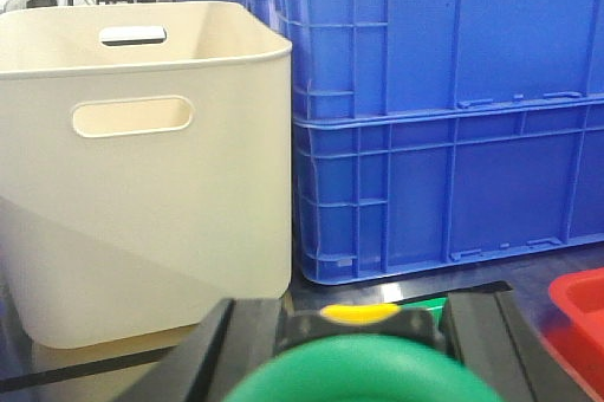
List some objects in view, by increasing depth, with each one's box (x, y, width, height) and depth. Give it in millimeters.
- yellow object: [320, 304, 81, 21], 99 mm
- beige plastic bin: [0, 2, 291, 346], 412 mm

